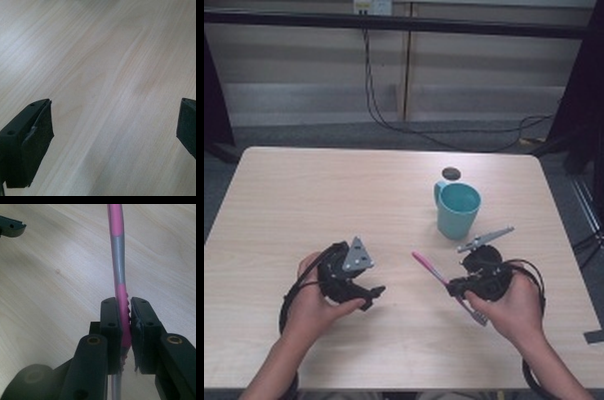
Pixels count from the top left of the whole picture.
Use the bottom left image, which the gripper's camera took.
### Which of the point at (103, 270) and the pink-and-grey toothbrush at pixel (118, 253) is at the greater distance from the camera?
The point at (103, 270).

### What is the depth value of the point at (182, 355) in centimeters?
Roughly 6.0 centimeters.

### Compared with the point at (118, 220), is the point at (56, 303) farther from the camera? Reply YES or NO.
YES.

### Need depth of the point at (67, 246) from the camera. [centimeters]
Roughly 20.9 centimeters.

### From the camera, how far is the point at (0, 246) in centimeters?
Roughly 23.1 centimeters.

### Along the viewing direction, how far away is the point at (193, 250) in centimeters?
Roughly 17.5 centimeters.

